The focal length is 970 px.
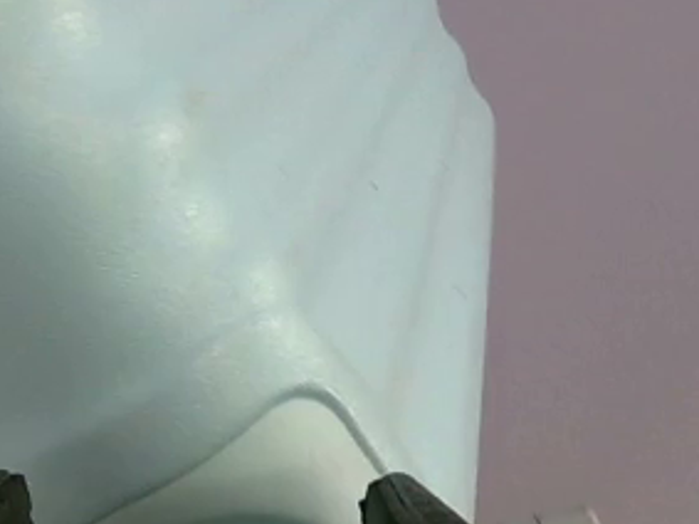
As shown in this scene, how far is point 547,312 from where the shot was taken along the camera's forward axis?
779 mm

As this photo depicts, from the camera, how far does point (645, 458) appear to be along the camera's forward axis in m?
0.769

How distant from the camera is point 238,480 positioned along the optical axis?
6.41 inches

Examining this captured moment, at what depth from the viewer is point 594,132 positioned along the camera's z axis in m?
0.764

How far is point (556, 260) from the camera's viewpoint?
2.542 feet

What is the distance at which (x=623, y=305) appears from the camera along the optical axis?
765 millimetres

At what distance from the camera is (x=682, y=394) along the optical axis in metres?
0.759
